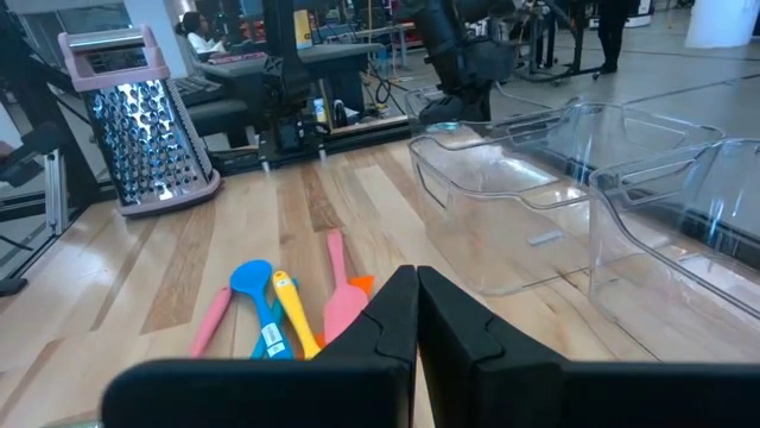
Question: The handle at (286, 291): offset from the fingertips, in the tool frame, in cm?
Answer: It's 9.7 cm left, 12.8 cm down and 20.6 cm forward.

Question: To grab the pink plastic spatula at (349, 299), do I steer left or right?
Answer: Should be left.

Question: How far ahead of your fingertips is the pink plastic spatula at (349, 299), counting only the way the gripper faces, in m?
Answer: Still 0.182 m.

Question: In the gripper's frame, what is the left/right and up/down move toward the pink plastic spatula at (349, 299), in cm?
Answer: Move 3.8 cm left and 12.0 cm down.

